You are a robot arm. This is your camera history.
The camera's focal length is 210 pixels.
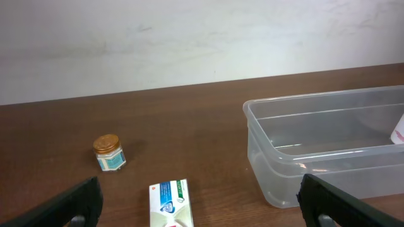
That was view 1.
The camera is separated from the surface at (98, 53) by 21.9 inches.
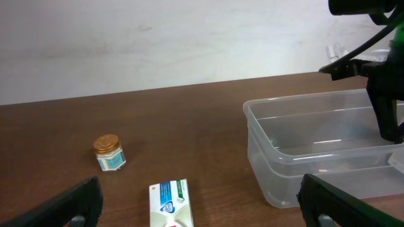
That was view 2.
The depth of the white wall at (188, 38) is 22.5 inches.
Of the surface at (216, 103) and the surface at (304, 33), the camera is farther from the surface at (304, 33).
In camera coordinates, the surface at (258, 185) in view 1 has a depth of 11.7 inches.
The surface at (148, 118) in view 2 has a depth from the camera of 18.7 inches.
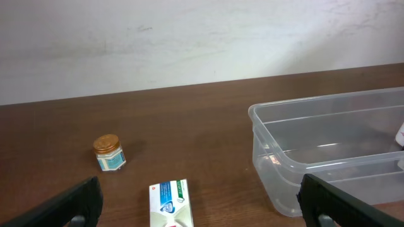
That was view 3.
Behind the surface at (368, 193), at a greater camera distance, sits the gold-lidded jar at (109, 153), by 2.8 inches.
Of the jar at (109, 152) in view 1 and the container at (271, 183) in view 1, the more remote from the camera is the jar.
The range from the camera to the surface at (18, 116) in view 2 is 20.4 inches.
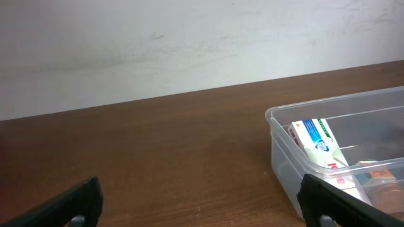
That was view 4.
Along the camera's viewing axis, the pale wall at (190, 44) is 21.8 inches out.
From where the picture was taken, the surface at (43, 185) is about 13.7 inches away.
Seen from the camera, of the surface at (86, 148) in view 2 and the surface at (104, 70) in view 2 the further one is the surface at (104, 70) in view 2.
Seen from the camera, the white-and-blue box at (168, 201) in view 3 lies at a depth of 9.8 inches.
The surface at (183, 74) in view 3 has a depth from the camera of 23.7 inches.
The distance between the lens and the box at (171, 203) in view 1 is 9.8 inches.
